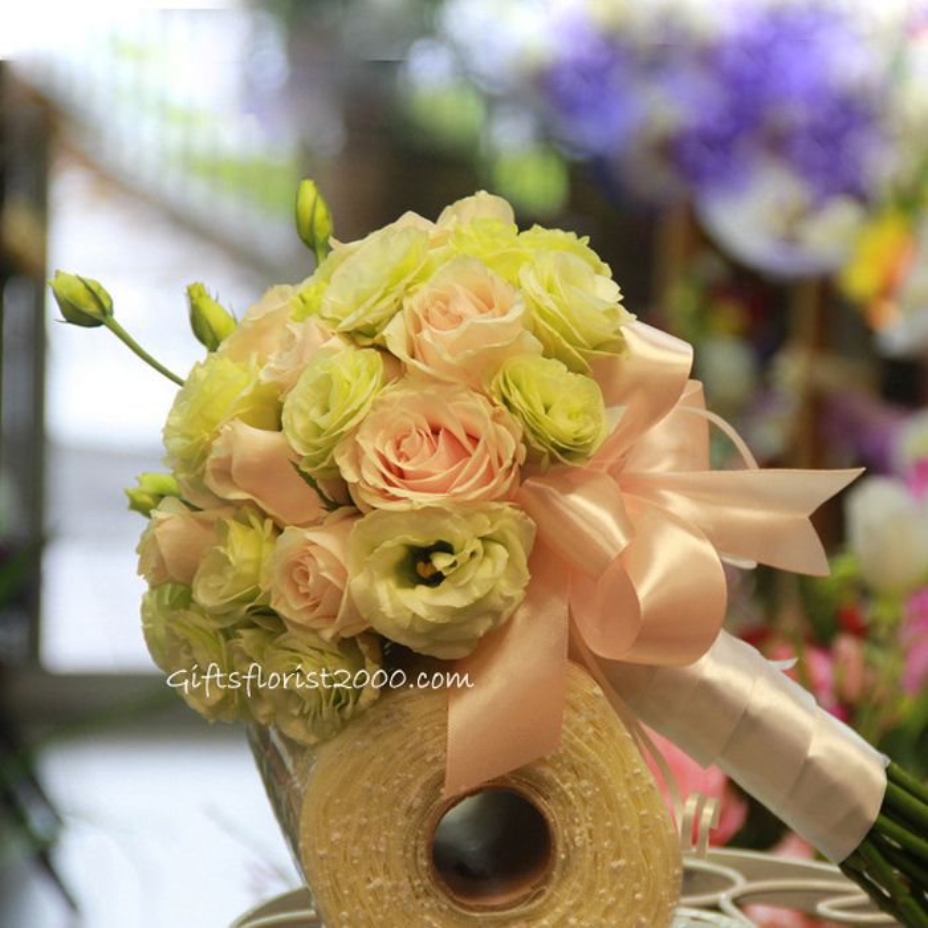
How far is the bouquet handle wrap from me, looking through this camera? 68.1 cm
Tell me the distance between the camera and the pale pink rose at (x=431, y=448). 60.4 cm
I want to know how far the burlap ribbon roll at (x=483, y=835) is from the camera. 65.6 cm
